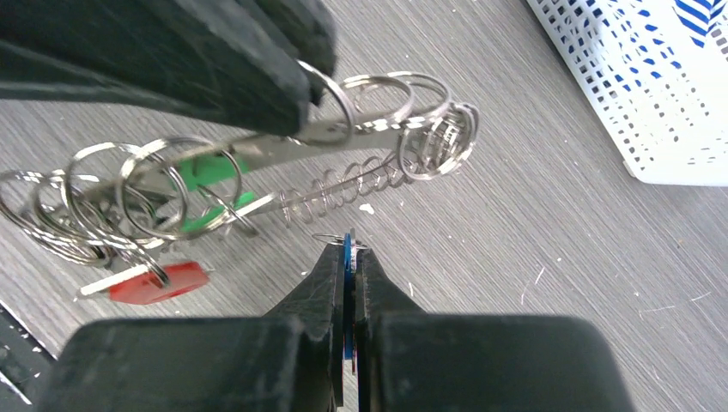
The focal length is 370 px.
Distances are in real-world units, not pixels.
### Between the point at (640, 215) and the point at (85, 309), how far is it?
441 mm

### Depth reading at the point at (681, 209)?
361 mm

### distance from the point at (560, 42) to the point at (498, 213)?
172 mm

### What's the depth of the point at (85, 309) in this frame?
205 mm

### the depth at the point at (560, 42)?
331 mm

